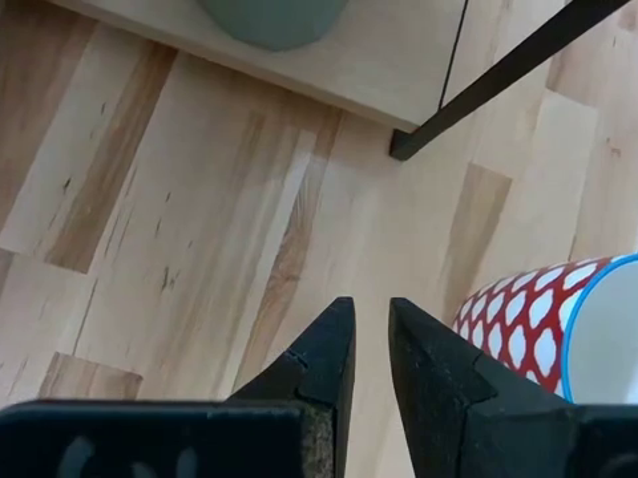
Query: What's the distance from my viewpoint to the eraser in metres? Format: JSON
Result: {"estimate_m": null}
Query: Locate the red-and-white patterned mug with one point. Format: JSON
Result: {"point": [521, 331]}
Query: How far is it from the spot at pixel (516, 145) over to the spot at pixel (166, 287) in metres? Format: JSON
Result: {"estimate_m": 0.227}
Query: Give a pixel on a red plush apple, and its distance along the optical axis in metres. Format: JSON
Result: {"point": null, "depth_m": null}
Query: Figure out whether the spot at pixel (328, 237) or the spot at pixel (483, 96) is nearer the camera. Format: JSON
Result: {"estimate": "spot at pixel (483, 96)"}
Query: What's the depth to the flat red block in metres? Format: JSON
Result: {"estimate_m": null}
